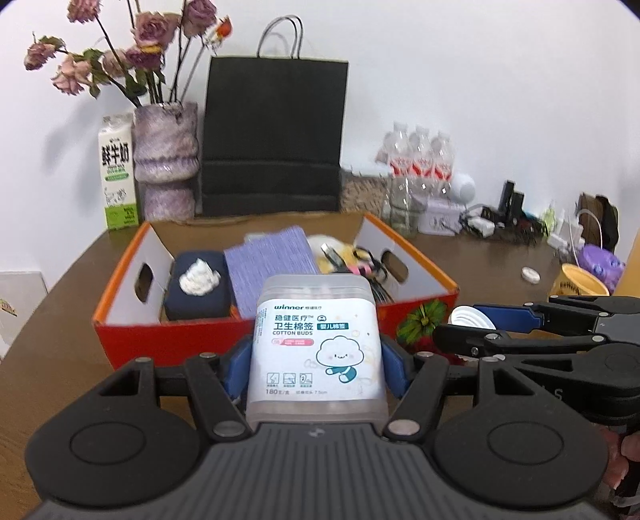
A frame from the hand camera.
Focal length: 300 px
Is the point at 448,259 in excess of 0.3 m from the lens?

yes

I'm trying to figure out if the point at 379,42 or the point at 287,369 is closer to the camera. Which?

the point at 287,369

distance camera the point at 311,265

0.319 m

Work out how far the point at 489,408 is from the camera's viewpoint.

0.060 m

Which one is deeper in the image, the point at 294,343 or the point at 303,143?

the point at 303,143

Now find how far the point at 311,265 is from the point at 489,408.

0.266 m

